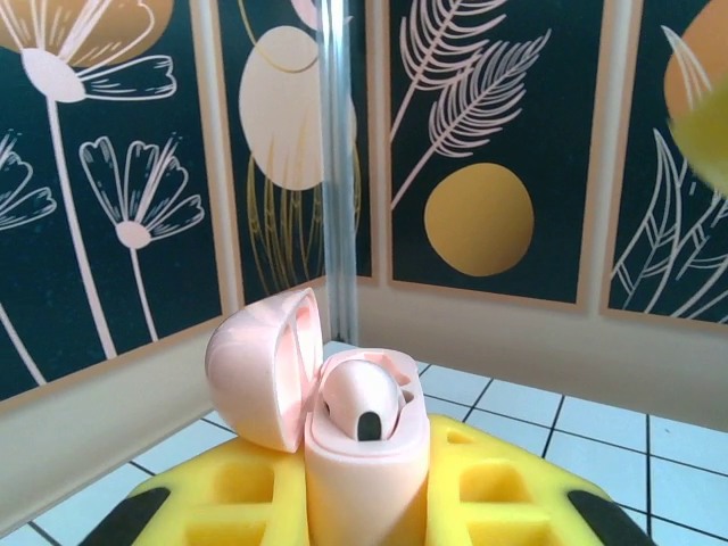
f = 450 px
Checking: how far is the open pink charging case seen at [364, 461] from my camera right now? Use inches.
2.5 in
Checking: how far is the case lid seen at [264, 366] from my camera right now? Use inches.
2.7 in
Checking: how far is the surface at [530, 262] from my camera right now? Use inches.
27.0 in
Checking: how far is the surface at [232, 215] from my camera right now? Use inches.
25.2 in
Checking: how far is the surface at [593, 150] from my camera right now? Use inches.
23.9 in
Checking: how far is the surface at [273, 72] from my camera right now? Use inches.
26.5 in
